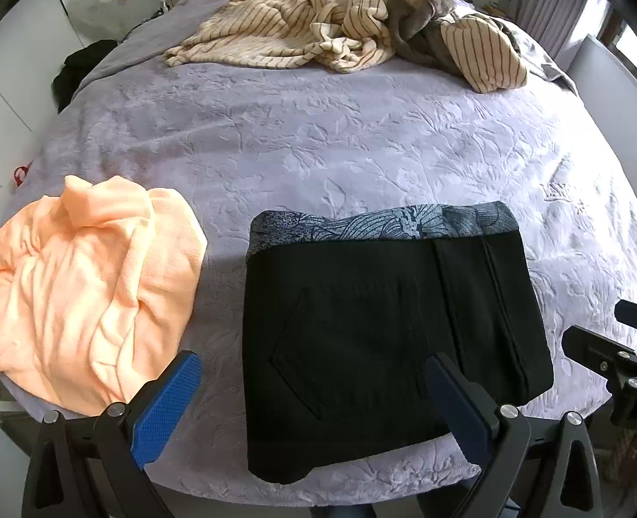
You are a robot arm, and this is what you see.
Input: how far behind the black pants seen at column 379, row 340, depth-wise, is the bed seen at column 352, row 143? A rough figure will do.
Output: 13 cm
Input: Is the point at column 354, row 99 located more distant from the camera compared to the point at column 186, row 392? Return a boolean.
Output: True
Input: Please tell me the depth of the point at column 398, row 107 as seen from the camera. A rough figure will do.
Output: 35 cm
